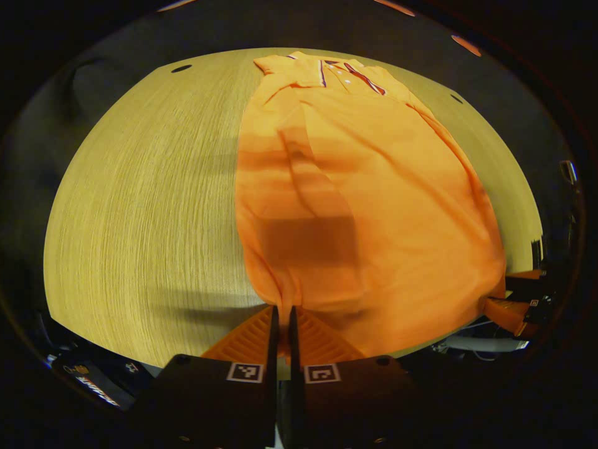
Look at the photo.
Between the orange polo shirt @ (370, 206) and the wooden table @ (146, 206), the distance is 20.3 centimetres.
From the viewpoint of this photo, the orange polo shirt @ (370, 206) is 15.8 centimetres away.
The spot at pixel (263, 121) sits 18.7 centimetres from the camera.
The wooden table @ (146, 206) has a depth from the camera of 14.6 centimetres.
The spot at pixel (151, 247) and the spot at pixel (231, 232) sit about 7.6 centimetres from each other.
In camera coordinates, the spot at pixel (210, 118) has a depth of 19.2 centimetres.
